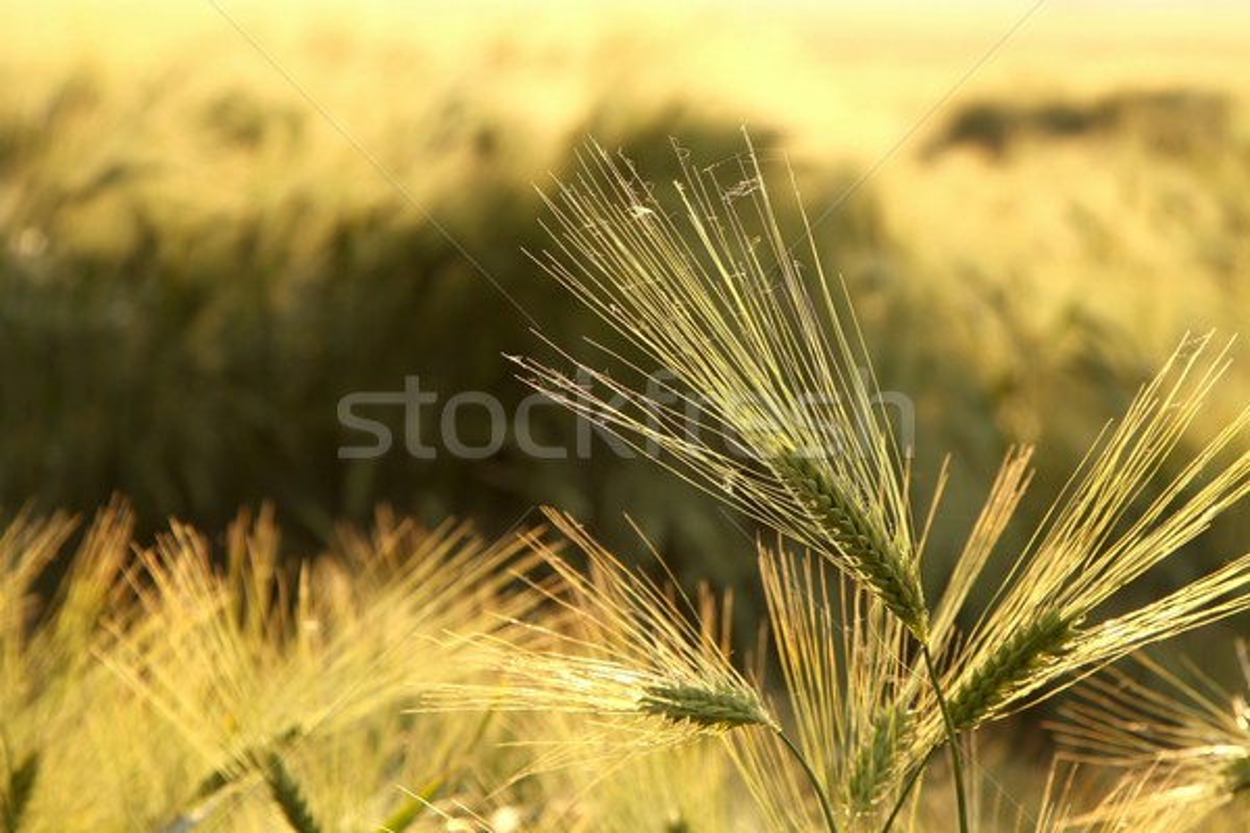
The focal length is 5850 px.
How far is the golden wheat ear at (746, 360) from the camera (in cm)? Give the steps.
Opposite edges: (510, 359), (930, 640)
Real span ≈ 15.5 cm
Apparent span = √((930 − 510)² + (640 − 359)²) = 505 px
Distance from the camera = focal length × real span ÷ apparent span = 5850 × 15.5 ÷ 505 = 179.6 cm
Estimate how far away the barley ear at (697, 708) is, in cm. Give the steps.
Opposite edges: (637, 701), (770, 718)
Real span ≈ 4.2 cm
Apparent span = √((770 − 637)² + (718 − 701)²) = 134 px
Distance from the camera = focal length × real span ÷ apparent span = 5850 × 4.2 ÷ 134 = 183.4 cm
